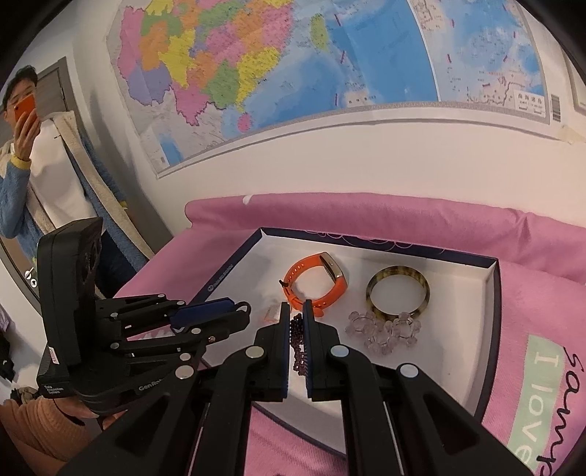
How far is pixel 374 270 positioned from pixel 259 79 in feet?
0.94

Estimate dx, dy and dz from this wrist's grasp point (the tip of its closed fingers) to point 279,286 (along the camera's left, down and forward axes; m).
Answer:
(0.018, 0.002, 0.125)

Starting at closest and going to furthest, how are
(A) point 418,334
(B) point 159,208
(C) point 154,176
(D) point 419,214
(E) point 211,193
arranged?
(A) point 418,334 → (D) point 419,214 → (E) point 211,193 → (C) point 154,176 → (B) point 159,208

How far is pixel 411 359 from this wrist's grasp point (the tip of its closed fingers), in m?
0.10

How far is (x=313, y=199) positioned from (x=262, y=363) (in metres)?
0.28

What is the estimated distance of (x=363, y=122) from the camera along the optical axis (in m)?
0.22

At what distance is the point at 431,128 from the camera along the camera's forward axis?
17.5cm

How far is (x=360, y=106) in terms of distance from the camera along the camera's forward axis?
0.668ft

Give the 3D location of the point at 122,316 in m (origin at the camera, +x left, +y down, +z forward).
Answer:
(0.137, 0.050, 0.135)

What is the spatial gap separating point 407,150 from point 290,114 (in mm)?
156

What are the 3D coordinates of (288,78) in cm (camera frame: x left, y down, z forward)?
(0.7, -21.8, 21.8)

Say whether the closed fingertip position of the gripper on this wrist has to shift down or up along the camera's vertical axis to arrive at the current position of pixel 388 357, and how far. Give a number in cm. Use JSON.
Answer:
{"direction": "down", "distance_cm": 4.6}

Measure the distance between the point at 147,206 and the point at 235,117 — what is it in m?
0.88

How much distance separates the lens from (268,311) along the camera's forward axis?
0.763 ft

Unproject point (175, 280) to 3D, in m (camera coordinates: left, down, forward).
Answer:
(0.207, 0.047, 0.351)

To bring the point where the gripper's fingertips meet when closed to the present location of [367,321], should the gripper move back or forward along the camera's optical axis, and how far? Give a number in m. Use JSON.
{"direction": "forward", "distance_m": 0.050}

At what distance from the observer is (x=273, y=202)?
367 millimetres

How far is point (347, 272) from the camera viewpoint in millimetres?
234

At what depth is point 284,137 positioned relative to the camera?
0.29 meters

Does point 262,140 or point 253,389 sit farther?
point 262,140

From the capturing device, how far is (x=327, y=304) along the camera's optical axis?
8.06 inches

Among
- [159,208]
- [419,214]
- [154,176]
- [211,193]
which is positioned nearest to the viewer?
[419,214]

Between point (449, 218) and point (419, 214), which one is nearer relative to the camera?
point (449, 218)

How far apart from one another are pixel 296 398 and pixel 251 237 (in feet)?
0.71

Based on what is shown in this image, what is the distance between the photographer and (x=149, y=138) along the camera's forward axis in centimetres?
49.7

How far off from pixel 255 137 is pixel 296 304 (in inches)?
10.25

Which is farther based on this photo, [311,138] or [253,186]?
[253,186]
